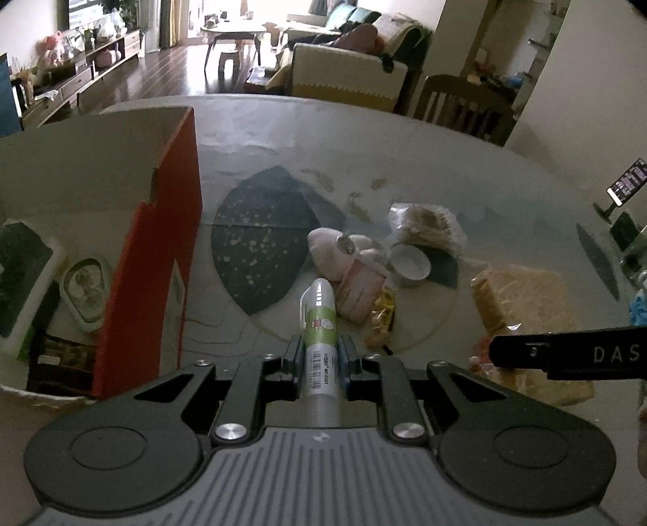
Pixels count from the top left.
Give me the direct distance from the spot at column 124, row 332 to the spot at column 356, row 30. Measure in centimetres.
205 centimetres
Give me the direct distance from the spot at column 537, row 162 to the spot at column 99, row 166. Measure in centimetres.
126 centimetres
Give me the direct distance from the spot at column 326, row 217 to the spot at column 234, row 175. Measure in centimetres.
11 centimetres
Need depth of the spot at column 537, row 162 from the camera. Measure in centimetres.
88 centimetres
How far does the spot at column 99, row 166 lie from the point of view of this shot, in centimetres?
21 centimetres
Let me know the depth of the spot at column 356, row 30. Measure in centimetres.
144 centimetres
